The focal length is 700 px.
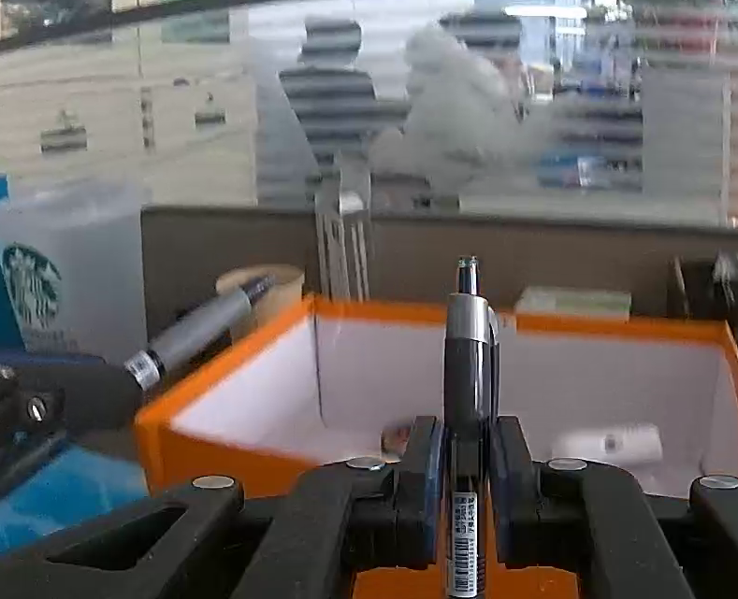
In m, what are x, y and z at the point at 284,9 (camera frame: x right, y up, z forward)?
(-0.085, 0.270, 0.615)

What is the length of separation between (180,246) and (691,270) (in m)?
0.510

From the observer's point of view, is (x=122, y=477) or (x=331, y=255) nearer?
(x=122, y=477)

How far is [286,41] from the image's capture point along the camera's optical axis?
625 millimetres

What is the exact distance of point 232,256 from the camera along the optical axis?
707mm

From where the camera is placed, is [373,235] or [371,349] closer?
[371,349]

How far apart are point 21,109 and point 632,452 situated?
2.697ft

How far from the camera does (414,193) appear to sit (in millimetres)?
622

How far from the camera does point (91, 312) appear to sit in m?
0.562

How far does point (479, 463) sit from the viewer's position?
0.120 meters

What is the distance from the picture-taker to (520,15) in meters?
0.535

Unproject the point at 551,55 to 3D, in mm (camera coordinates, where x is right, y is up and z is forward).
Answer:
(147, 201, 536)

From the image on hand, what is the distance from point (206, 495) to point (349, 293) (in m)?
0.498

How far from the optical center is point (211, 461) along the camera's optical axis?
12.43 inches

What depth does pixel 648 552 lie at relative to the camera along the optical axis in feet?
0.226

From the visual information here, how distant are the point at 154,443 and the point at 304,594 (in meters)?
0.287

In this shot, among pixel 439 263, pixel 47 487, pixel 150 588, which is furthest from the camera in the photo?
pixel 439 263

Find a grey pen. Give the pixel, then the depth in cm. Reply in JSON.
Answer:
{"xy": [469, 357], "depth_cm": 13.1}
